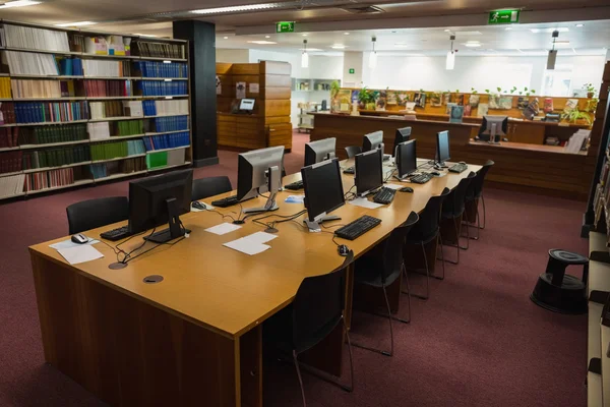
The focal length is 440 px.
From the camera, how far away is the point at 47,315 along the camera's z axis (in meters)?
2.65

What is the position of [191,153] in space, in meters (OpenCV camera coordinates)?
(-2.22, -0.98, 8.68)

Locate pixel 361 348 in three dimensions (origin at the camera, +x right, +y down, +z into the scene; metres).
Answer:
(0.39, 0.99, 3.04)

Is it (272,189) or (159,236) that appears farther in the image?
(272,189)

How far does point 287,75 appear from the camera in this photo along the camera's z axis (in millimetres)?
10719

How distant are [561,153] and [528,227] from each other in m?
2.28

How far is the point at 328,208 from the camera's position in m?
3.28

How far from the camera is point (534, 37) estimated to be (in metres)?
8.95

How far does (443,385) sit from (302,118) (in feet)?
46.3

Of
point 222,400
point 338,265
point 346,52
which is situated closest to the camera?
point 222,400

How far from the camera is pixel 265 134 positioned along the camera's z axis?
10312 mm

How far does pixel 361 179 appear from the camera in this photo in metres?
3.89

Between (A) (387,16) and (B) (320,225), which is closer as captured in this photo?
(B) (320,225)

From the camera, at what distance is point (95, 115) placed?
269 inches

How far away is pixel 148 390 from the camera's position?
87.4 inches

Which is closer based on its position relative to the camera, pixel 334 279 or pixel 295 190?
pixel 334 279

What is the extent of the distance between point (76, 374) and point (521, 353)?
2.86 metres

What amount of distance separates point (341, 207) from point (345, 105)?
27.3 feet

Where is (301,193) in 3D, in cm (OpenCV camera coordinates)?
(-3, -9, 420)

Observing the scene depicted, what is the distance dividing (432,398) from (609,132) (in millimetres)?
4361

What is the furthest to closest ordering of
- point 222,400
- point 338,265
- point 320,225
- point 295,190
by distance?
point 295,190, point 320,225, point 338,265, point 222,400

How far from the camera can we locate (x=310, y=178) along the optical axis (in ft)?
10.0

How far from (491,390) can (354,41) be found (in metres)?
9.58
